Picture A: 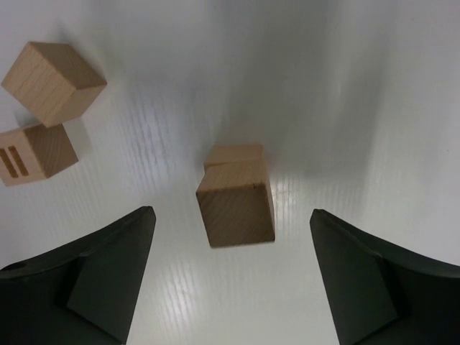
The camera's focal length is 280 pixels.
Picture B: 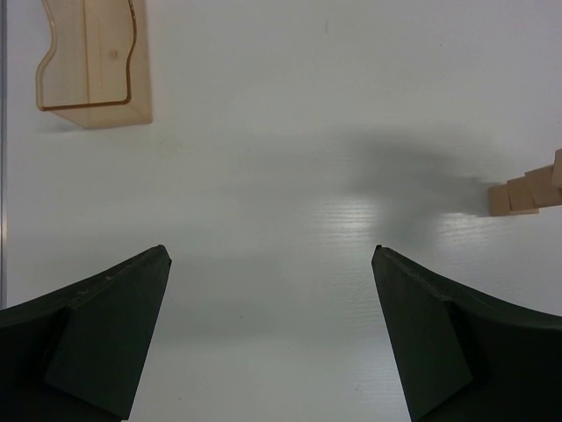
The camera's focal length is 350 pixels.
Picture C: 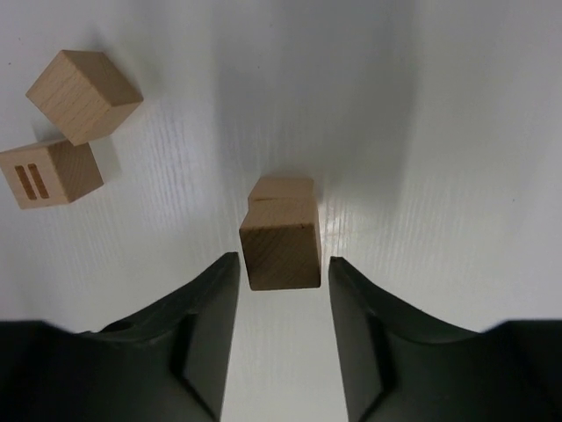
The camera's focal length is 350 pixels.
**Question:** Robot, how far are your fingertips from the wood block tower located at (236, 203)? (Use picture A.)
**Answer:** 3.4 centimetres

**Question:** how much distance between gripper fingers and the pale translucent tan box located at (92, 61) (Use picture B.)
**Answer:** 33.2 centimetres

